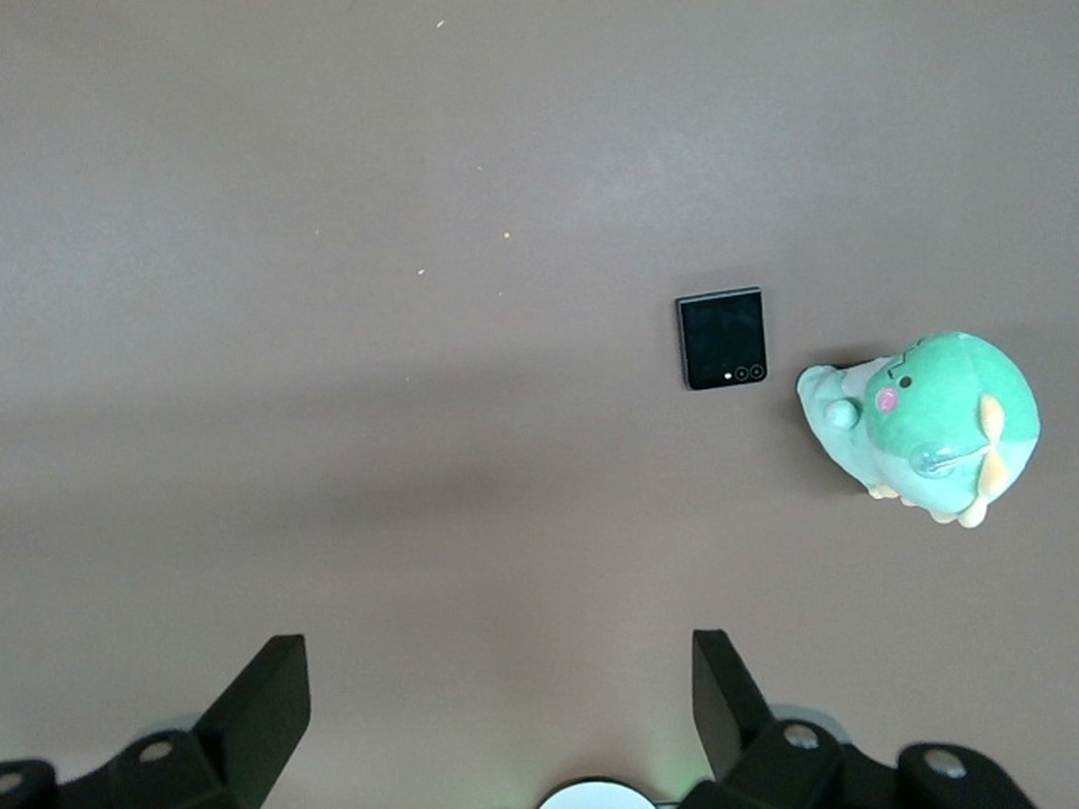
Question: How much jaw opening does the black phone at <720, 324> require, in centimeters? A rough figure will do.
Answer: 7 cm

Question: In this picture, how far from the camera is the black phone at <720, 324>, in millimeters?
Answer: Around 574 mm.

